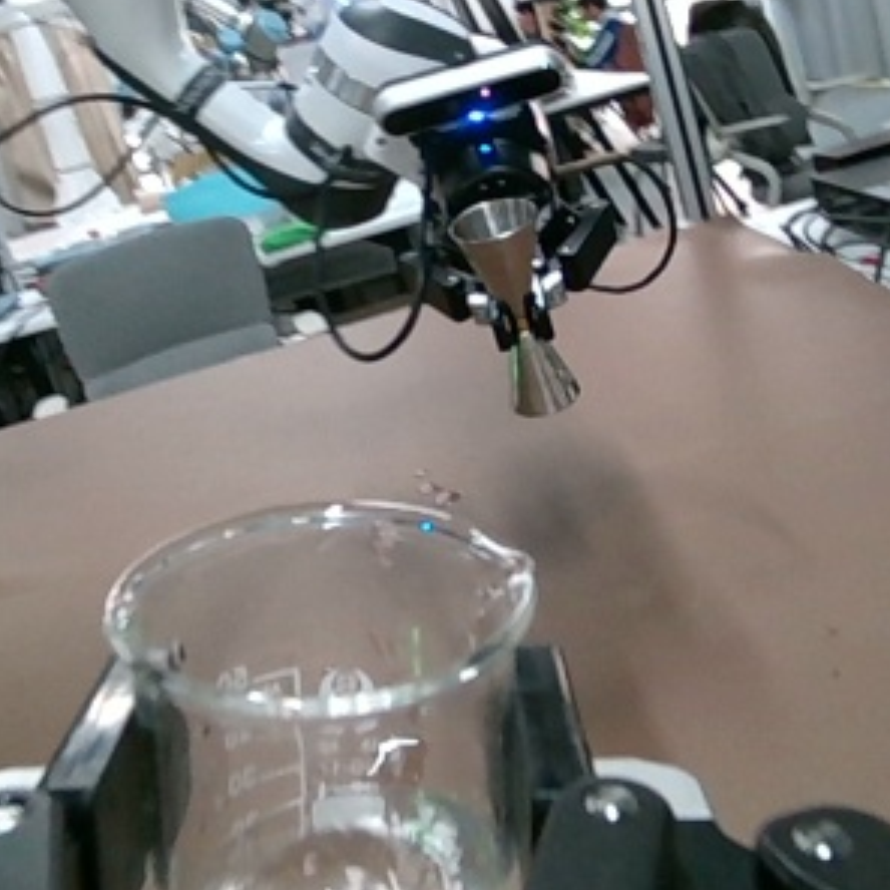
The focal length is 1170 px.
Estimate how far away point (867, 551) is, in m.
0.65
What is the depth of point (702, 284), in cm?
127.0
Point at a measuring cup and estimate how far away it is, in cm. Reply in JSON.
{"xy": [320, 653], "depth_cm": 16.0}
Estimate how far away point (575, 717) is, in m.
0.14
